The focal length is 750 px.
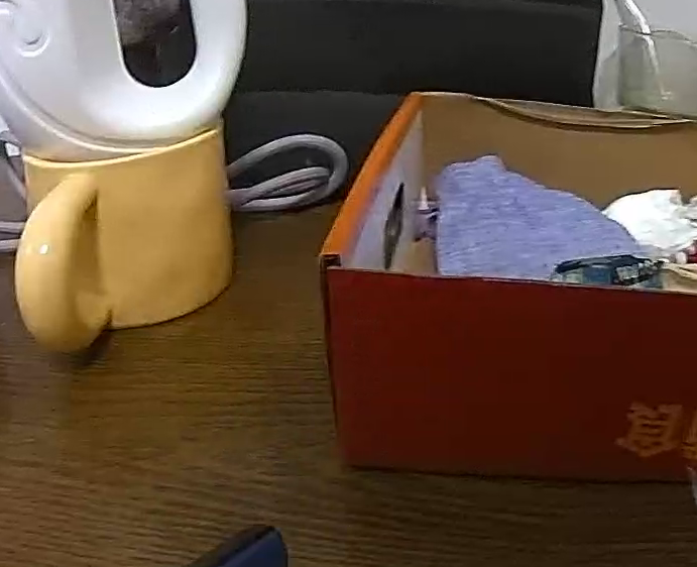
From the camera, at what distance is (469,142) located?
1.292 feet

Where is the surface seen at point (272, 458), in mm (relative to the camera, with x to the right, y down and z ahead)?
(-25, 55, 238)

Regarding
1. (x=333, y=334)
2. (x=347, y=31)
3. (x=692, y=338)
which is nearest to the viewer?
(x=692, y=338)

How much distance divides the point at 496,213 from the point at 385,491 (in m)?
0.17

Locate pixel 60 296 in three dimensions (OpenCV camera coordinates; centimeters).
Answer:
(-10.6, 0.3, 26.0)

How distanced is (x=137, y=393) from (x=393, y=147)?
0.14 metres

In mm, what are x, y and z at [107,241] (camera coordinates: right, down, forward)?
(-99, -18, 296)

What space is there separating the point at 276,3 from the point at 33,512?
31.4 cm

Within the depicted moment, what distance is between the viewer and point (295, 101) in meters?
0.44

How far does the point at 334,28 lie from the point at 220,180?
5.75 inches

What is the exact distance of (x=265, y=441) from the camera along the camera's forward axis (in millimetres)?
245

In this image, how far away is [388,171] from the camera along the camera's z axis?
29.2cm

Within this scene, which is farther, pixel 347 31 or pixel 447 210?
pixel 347 31

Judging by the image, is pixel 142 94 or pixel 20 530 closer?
pixel 20 530

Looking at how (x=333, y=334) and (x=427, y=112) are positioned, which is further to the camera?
(x=427, y=112)

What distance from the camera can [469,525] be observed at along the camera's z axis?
207 millimetres

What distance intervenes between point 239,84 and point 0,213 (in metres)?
0.17

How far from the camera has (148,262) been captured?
1.006 feet

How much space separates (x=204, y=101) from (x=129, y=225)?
59mm

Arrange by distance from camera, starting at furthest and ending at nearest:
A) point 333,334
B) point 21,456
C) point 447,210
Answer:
point 447,210
point 21,456
point 333,334

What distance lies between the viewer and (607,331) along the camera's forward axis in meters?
0.19

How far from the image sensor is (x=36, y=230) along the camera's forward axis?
25.8cm

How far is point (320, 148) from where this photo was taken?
41.0 centimetres
